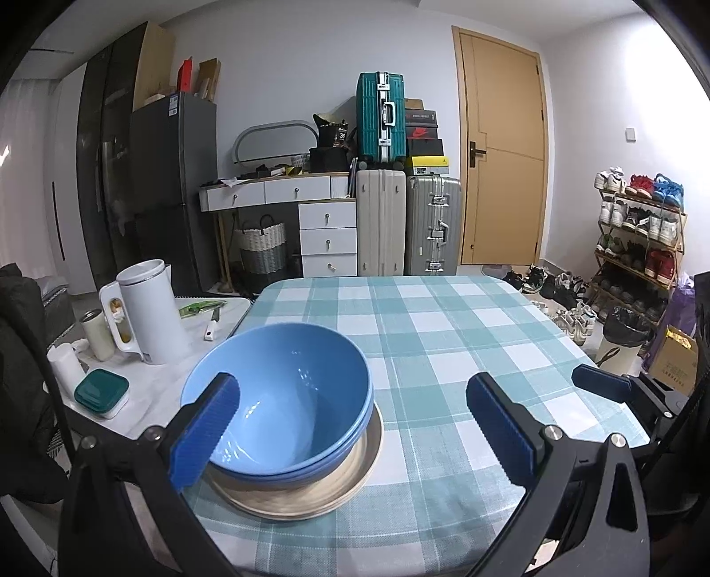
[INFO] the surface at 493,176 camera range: 1906 mm
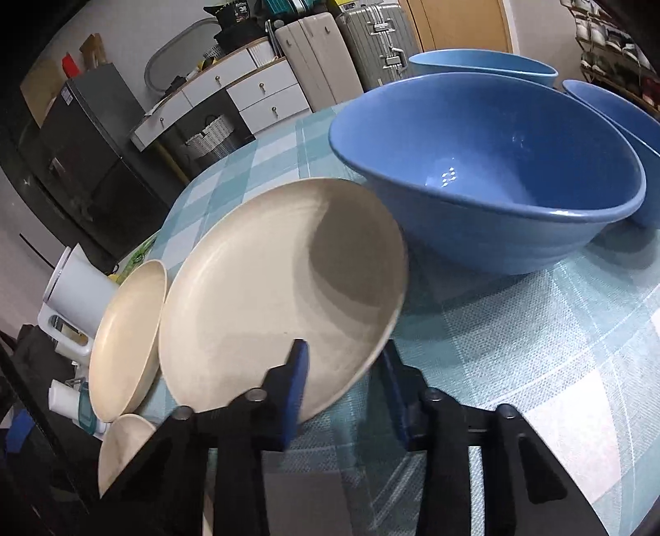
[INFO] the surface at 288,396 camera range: 79 mm
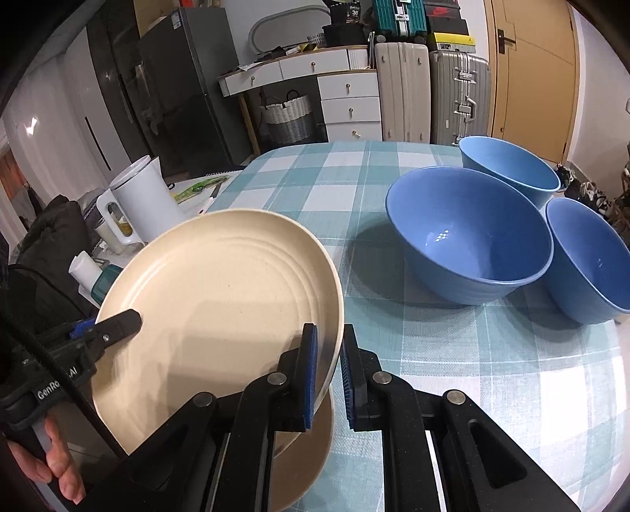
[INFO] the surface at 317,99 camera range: 1318 mm
